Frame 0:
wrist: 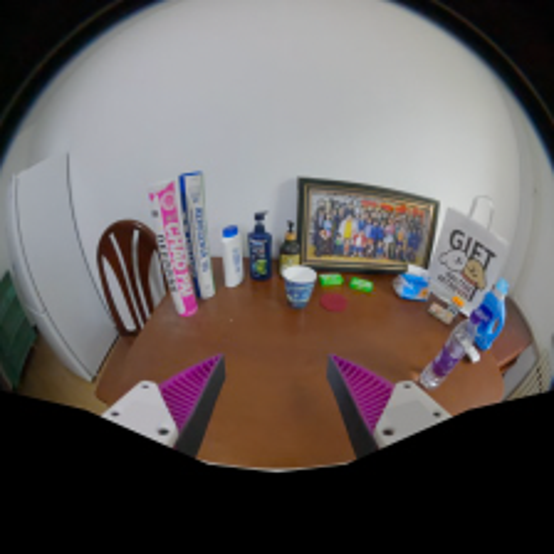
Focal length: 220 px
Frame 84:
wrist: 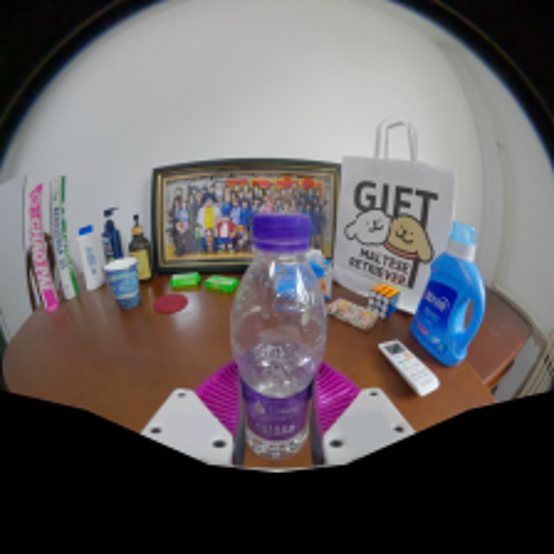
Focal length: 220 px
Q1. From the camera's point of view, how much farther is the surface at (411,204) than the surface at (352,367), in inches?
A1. ~2.9 inches

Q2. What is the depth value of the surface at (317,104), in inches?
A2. ~22.5 inches

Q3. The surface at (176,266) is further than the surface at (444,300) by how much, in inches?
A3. ~13.2 inches

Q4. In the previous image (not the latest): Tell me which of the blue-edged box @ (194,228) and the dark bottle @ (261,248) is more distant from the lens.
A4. the dark bottle

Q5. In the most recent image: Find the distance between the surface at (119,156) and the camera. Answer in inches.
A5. ~21.1 inches

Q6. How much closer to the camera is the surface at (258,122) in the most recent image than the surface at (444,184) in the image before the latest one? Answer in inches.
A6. 4.3 inches

